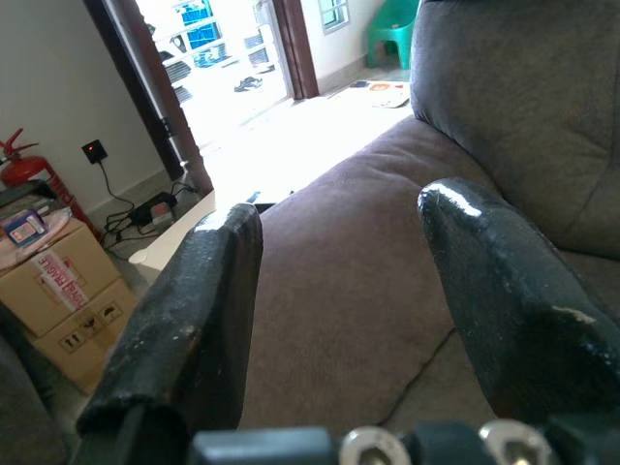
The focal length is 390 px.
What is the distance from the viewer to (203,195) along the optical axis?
1.085 m

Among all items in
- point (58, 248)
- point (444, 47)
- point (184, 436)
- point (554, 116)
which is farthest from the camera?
point (58, 248)

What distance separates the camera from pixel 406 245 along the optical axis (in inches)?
18.48

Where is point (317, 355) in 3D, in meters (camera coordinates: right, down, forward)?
(0.010, 0.123, 0.375)

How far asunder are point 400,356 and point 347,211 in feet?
0.599

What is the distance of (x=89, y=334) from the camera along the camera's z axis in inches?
39.29

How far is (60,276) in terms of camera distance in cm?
92.2

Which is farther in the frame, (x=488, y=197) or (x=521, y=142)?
(x=521, y=142)

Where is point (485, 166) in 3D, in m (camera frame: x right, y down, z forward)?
(0.266, -0.091, 0.574)

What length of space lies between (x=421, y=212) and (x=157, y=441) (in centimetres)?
7.8

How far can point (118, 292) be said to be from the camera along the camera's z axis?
3.391 feet

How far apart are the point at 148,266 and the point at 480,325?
35.01 inches

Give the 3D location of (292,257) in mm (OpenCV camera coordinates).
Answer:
(-17, 33, 438)

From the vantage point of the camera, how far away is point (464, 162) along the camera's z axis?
0.579m

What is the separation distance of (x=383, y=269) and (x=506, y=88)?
313 mm

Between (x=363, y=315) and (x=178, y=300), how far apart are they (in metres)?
0.368

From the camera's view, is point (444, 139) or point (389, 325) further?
point (444, 139)

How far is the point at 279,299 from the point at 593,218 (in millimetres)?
428

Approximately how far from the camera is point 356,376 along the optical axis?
382mm

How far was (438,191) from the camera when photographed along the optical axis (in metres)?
0.090

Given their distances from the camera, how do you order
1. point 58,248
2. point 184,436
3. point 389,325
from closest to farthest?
1. point 184,436
2. point 389,325
3. point 58,248

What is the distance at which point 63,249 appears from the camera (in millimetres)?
915

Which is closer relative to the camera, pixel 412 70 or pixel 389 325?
pixel 389 325
